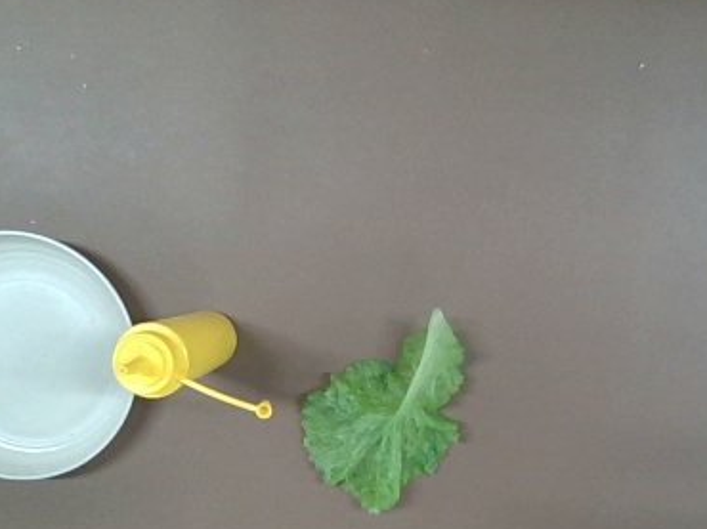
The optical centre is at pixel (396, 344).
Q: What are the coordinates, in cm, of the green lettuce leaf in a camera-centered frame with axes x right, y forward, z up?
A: (-0.4, 58.7, -5.7)
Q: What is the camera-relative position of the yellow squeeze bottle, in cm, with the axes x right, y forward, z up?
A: (-13.6, 45.4, -0.6)
